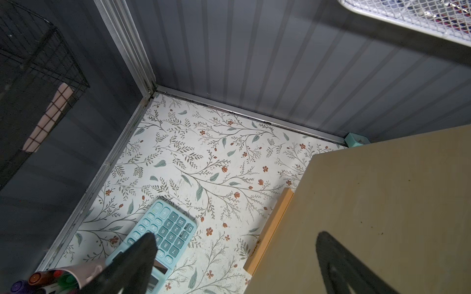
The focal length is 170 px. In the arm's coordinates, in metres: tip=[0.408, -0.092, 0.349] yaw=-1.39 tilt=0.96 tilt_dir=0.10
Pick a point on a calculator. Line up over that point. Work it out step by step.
Calculator: pixel (172, 228)
Where the gripper would land: (218, 240)
Gap right in the picture ≈ -0.106 m
Gap up in the picture ≈ 0.023 m
Picture right, in the arm's axes = (cos(yaw), sin(yaw)) = (cos(-1.39), sin(-1.39)) = (0.180, -0.984)
Picture up, in the arm's axes = (-sin(yaw), cos(yaw)) = (0.984, 0.180)
Move = gap right · picture right + gap up · picture up = -0.106 · (0.180, -0.984) + 0.023 · (0.984, 0.180) = (0.004, 0.108) m
New position = tip + move = (0.408, -0.092) + (0.004, 0.108) = (0.412, 0.016) m
Length of the move = √(0.004² + 0.108²) = 0.108 m
Lined up to begin with (within 0.02 m)? 0.108 ≥ 0.02, so no
